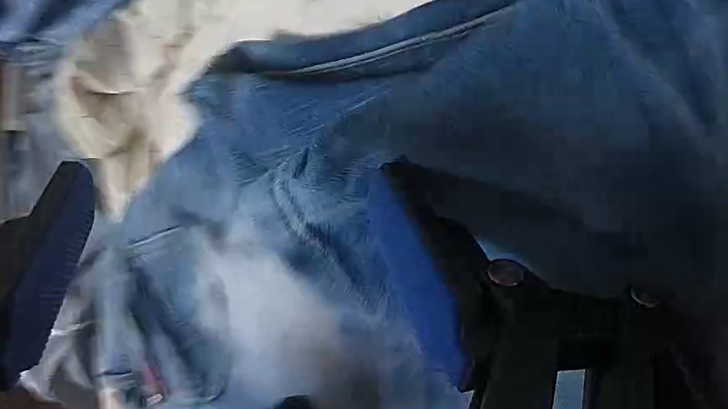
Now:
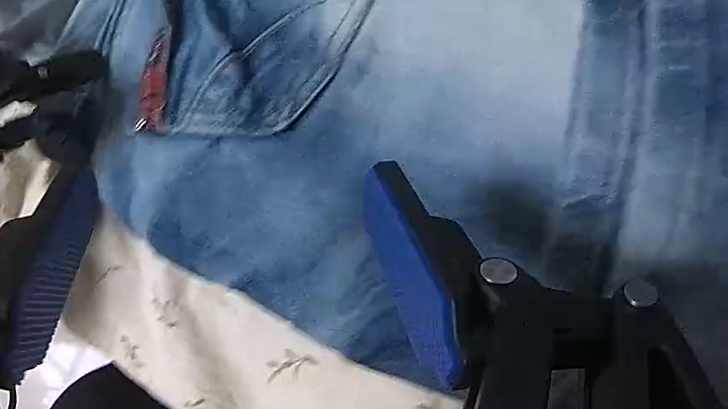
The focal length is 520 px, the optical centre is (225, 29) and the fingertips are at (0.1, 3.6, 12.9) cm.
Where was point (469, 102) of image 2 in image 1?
[298, 354]
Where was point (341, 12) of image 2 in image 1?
[216, 310]
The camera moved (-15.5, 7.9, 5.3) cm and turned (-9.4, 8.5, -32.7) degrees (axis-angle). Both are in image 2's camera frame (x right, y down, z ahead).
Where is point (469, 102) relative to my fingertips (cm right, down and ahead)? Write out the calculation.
Same point in image 1: (298, 354)
Lens distortion: too large to triangulate
Depth by eye: about 15.5 cm
Right of the camera: about 7.9 cm
Down from the camera: about 2.4 cm
Offset = (right, down, depth) - fingertips = (7.9, 2.4, 15.5) - (0.1, 3.6, 12.9) = (7.8, -1.2, 2.6) cm
Between the fingers? no
